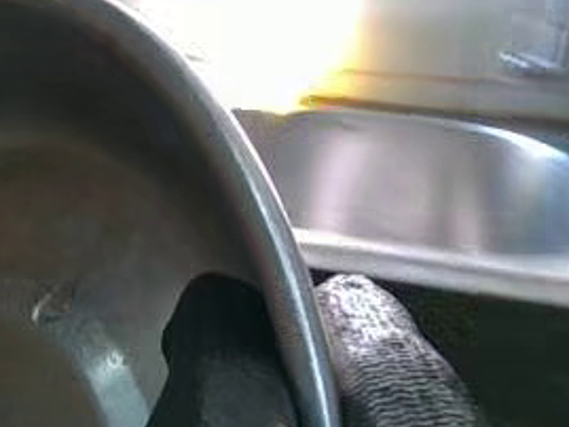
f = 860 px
**Question:** What depth does the camera see the spot at pixel column 424, row 56 at?
**Answer:** approx. 36.6 inches

**Question:** What depth does the camera see the spot at pixel column 309, row 47 at?
**Answer:** approx. 37.7 inches

**Question:** What depth does the camera see the spot at pixel column 290, row 394 at?
**Answer:** approx. 2.9 inches

**Question:** What depth does the camera see the spot at pixel column 172, row 17 at?
**Answer:** approx. 38.7 inches

**Question:** What depth does the camera see the spot at pixel column 174, row 351 at?
**Answer:** approx. 3.1 inches

**Question:** What depth does the camera see the spot at pixel column 316, row 146 at?
**Answer:** approx. 35.9 inches

**Question:** Any idea how far the spot at pixel column 174, row 351 is from the spot at pixel column 485, row 39?
**Answer:** approx. 34.6 inches

**Question:** If you stretched a string from the spot at pixel column 316, row 146 straight to the spot at pixel column 172, row 17, how long would it be?
**Answer:** approx. 9.2 inches

